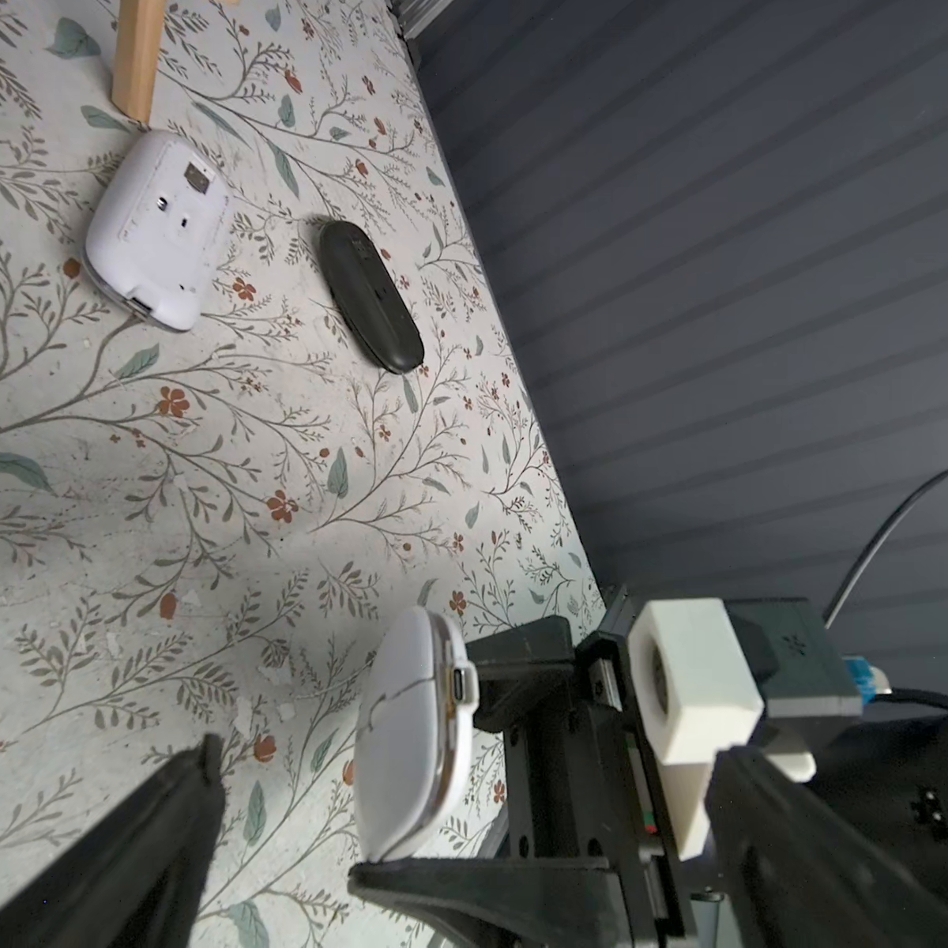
The arm's lateral step to align the jaws with the white mouse @ <156, 238> is 14 cm left.
Depth-wise, along the approach, the white mouse @ <156, 238> lies in front of the fingers by 21 cm.
Seen from the wrist camera, the white mouse @ <156, 238> sits off the gripper axis vertically, at 7 cm up.
